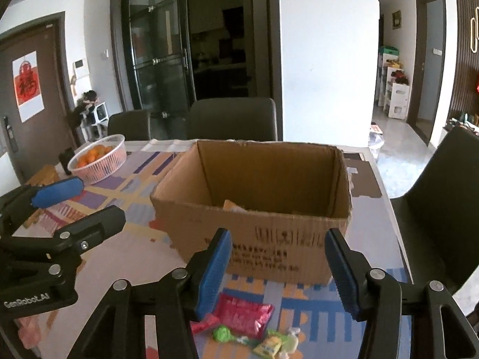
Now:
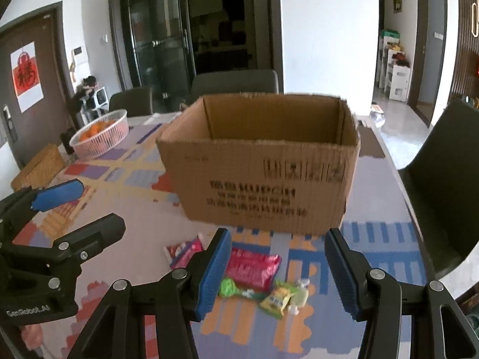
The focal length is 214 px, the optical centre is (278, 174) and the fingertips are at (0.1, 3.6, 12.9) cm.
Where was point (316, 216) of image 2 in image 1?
[308, 271]
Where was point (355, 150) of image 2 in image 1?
[347, 221]
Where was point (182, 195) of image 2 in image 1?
[177, 244]
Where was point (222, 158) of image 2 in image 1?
[215, 222]
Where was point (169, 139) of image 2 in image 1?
[162, 195]
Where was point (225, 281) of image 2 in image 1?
[220, 328]
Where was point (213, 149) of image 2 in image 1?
[206, 215]
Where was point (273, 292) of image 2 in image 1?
[265, 340]
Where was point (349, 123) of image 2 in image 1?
[343, 183]
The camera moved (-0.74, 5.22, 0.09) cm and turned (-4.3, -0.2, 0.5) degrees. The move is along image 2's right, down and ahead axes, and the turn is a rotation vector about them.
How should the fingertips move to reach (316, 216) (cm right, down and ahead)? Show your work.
Match in image 1: (308, 271)
Lens distortion: too large to triangulate
Depth by eye ≈ 25.7 cm
Right of the camera = (x − centre x) × depth ÷ focal length = (316 − 278) × 25.7 ÷ 214 = 4.6 cm
Down from the camera = (y − centre y) × depth ÷ focal length = (216 − 174) × 25.7 ÷ 214 = 5.0 cm
From the fingertips = (right, down, depth) − fingertips = (4.6, 5.0, 25.7) − (0.1, 3.6, 12.9) = (4.5, 1.4, 12.8) cm
Would closing now pinch that exact spot? no
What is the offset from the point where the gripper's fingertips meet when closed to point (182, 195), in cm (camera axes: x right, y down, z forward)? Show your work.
Match in image 1: (177, 244)
Lens distortion: too large to triangulate
Depth by eye ≈ 27.7 cm
Right of the camera ≈ -13.4 cm
Down from the camera ≈ 2.8 cm
From the fingertips = (right, down, depth) − fingertips = (-13.4, 2.8, 27.7) − (0.1, 3.6, 12.9) = (-13.5, -0.8, 14.8) cm
Would closing now pinch that exact spot? no
